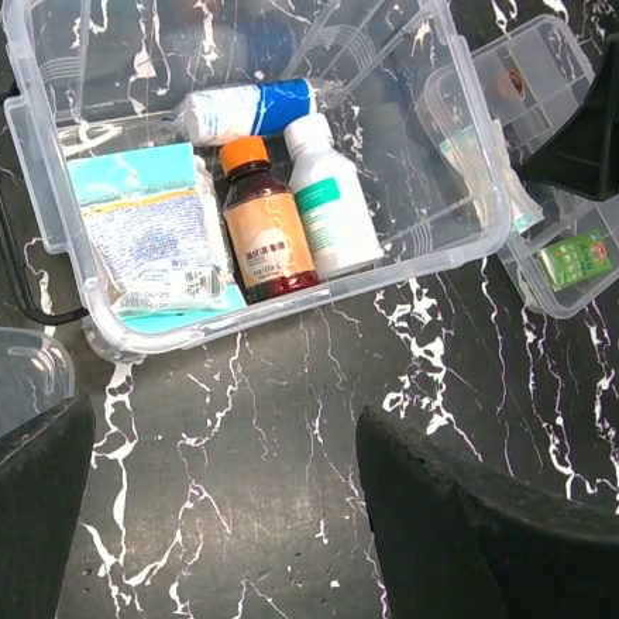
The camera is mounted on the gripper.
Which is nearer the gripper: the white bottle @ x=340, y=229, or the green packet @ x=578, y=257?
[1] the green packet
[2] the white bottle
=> [2] the white bottle
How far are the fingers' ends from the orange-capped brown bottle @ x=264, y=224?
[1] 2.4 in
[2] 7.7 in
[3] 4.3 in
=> [2] 7.7 in
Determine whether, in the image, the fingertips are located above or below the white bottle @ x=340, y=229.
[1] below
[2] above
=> [1] below
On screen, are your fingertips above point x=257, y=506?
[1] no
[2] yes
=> [2] yes
